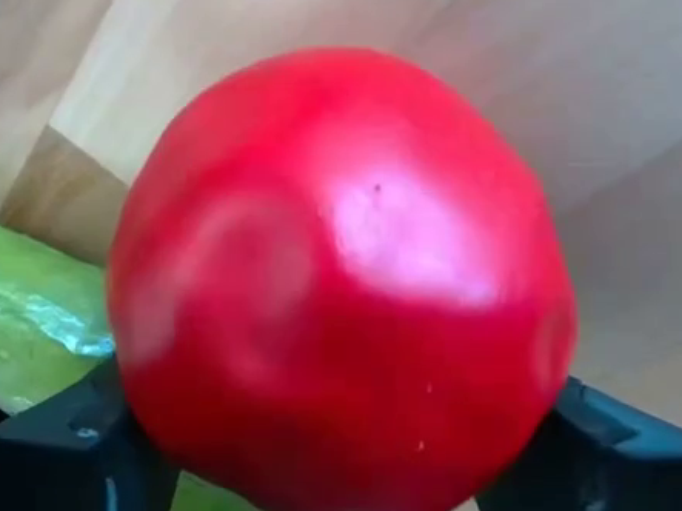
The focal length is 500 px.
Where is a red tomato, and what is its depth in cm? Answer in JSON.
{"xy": [342, 296], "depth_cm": 5.5}
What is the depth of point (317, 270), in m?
0.06
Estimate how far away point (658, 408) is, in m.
0.14
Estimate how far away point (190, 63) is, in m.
0.11
